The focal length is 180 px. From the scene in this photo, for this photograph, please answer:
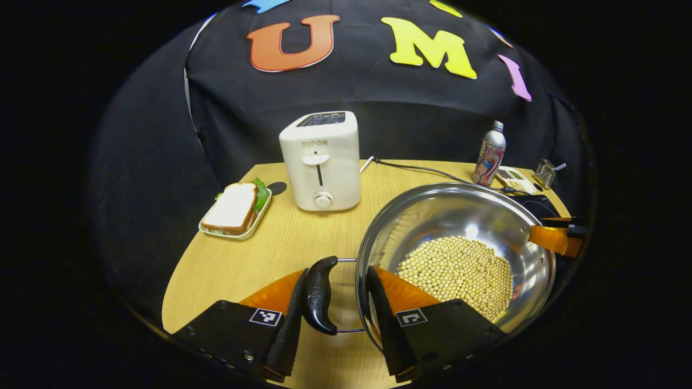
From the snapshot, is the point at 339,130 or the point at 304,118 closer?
the point at 339,130

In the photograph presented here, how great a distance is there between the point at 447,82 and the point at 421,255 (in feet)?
1.985

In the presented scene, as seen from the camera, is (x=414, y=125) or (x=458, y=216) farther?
(x=414, y=125)

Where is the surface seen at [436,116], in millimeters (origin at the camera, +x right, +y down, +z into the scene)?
(303, -311, 460)

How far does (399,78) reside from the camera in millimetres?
394

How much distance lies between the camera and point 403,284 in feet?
0.356

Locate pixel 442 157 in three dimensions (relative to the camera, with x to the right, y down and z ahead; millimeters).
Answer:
(358, -171, 549)

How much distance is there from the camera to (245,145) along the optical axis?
49.0 centimetres

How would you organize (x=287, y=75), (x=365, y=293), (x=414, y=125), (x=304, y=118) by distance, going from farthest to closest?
(x=414, y=125) → (x=287, y=75) → (x=304, y=118) → (x=365, y=293)

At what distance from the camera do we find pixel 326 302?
10.3 centimetres

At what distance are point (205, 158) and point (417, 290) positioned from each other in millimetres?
688

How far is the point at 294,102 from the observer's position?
43.6cm

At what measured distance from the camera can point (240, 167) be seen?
532 mm

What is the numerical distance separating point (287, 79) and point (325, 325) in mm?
606

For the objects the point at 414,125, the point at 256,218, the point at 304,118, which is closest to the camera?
the point at 256,218

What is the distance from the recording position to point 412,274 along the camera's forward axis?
0.590ft

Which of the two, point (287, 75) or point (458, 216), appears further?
point (287, 75)

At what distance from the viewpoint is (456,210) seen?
0.218 meters

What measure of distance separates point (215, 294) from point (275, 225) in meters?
0.170

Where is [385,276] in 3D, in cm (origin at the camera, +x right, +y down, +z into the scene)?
(3.3, 7.3, 12.5)

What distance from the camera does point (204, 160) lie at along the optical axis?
1.455 feet

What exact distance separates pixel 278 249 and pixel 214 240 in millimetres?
136

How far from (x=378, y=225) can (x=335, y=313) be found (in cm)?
12.8
